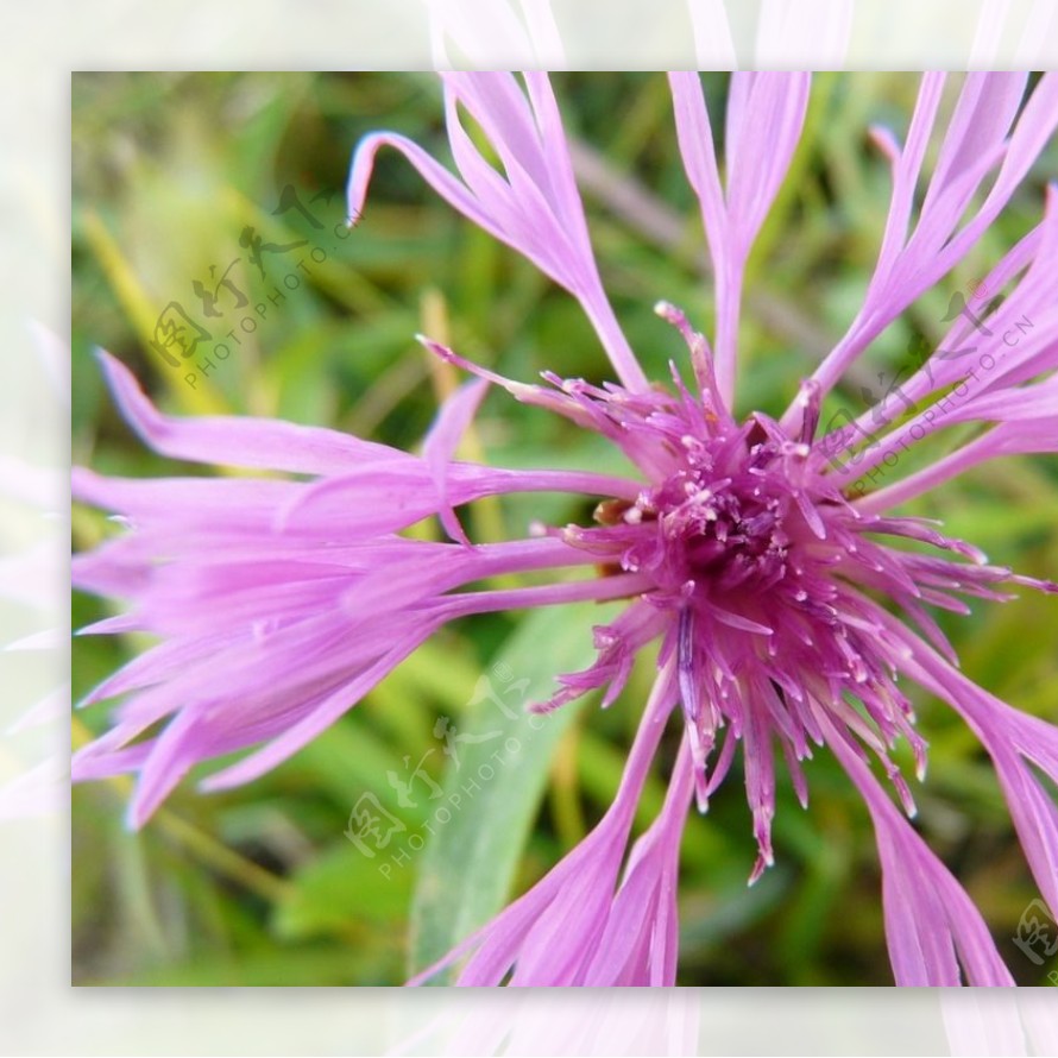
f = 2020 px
camera-to-green leaf seen at (x=495, y=780) distance	94 mm
